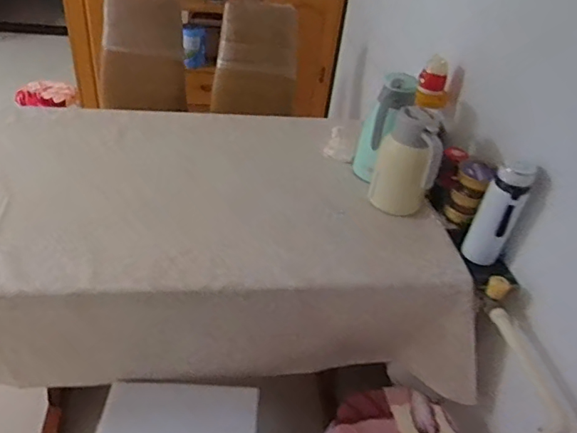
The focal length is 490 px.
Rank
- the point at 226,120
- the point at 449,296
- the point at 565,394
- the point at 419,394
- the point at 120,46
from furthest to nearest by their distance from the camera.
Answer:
the point at 120,46
the point at 226,120
the point at 419,394
the point at 449,296
the point at 565,394

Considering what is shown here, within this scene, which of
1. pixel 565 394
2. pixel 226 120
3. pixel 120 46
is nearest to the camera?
pixel 565 394

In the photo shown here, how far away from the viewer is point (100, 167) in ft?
4.052

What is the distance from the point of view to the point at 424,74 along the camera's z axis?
1.366 meters

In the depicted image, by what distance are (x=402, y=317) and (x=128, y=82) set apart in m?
1.636

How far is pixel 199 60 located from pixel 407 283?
183.2 centimetres

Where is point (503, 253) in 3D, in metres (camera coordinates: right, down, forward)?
(0.507, 0.086, 1.150)

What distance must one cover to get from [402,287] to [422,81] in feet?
2.041

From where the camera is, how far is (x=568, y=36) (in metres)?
1.099

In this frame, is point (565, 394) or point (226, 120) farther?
point (226, 120)

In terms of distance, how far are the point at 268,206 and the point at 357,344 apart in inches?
15.60

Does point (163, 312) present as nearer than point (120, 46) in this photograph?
Yes

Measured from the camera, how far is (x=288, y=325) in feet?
3.553

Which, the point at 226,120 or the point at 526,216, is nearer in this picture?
the point at 526,216

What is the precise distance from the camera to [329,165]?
1.387 m

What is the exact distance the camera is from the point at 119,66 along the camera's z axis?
6.970ft

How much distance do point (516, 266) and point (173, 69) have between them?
5.334 feet

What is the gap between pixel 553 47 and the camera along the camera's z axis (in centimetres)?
116.3

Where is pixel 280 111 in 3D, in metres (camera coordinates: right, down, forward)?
(-0.035, -0.451, 2.098)

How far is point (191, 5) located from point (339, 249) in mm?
1884

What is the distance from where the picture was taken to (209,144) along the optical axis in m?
1.368

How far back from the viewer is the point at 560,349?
1006 millimetres

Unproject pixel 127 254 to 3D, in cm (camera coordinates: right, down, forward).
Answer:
(-33.6, 8.0, 102.2)
